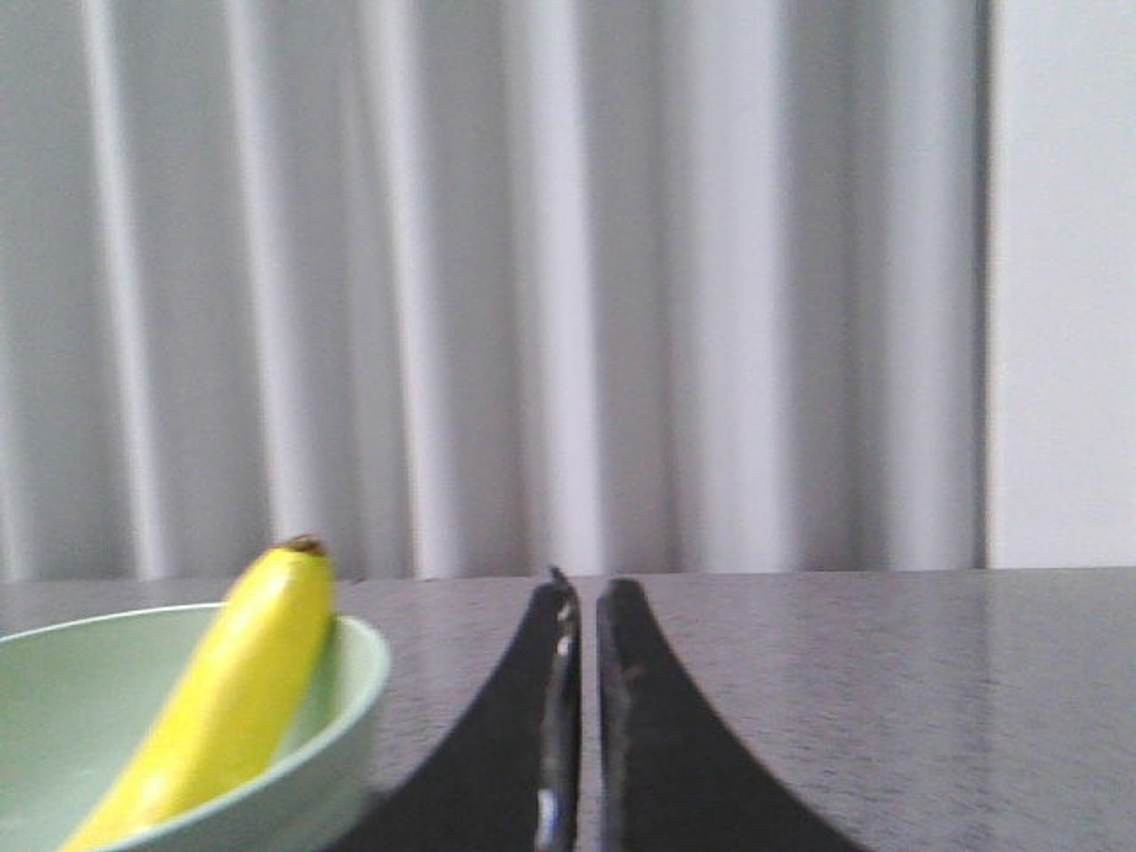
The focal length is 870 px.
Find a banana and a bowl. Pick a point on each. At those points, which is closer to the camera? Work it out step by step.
Banana: at (219, 728), depth ≈ 30.3 cm
Bowl: at (84, 684), depth ≈ 35.5 cm
Depths: 30.3 < 35.5
Answer: banana
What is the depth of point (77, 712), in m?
0.351
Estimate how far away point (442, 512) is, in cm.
74.3
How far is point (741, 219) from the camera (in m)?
0.668
